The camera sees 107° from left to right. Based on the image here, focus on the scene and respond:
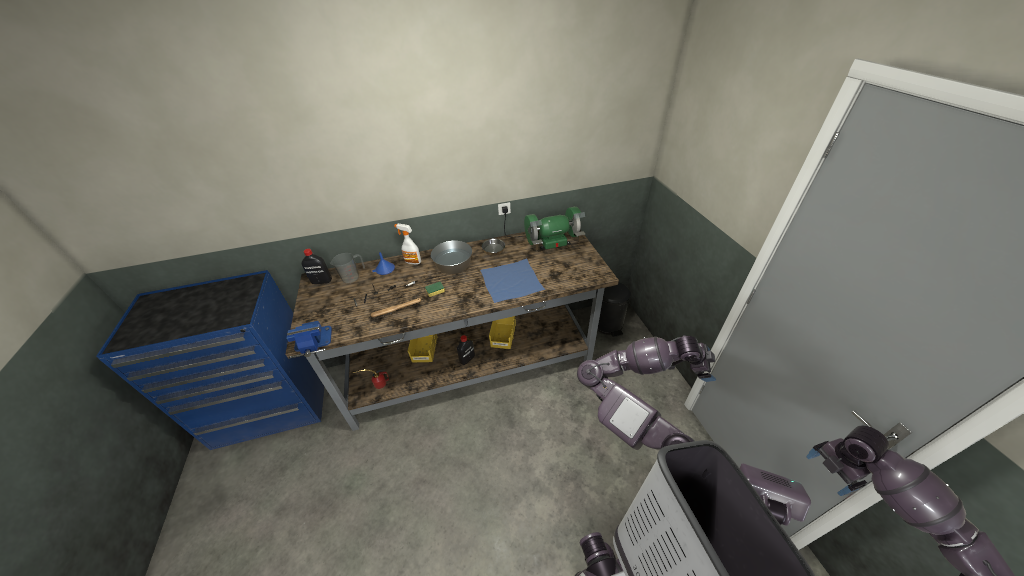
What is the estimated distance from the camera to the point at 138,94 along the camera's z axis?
1.607 meters

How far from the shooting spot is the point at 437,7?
1695 mm

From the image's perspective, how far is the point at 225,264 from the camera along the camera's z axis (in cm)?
218.2

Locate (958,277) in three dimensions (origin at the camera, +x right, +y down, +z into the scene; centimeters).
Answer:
(128.9, -3.0, 110.6)

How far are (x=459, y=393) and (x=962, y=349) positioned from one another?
2396 mm

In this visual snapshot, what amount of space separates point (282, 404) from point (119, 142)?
1559 millimetres

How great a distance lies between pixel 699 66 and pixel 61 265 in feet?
11.069

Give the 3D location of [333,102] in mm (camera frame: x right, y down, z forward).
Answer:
(-847, -880, 1818)

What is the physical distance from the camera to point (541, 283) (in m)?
2.206

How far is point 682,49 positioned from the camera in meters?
2.104

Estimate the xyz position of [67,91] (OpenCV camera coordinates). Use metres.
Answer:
(-1.788, -0.791, 1.541)

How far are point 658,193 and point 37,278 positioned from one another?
3.329 metres

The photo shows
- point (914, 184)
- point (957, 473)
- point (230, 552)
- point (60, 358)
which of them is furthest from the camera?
point (230, 552)

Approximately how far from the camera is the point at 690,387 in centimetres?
269.3

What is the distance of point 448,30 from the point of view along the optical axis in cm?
176.0

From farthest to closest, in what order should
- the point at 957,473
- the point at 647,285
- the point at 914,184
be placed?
1. the point at 647,285
2. the point at 957,473
3. the point at 914,184

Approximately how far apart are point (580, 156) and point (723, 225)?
91.0 cm

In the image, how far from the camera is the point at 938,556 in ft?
4.601

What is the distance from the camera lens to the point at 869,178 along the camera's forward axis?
127.2cm

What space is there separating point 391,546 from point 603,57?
2826 millimetres

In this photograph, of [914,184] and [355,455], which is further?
[355,455]

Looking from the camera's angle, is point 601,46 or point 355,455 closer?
point 601,46

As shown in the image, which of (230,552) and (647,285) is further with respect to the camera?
(647,285)
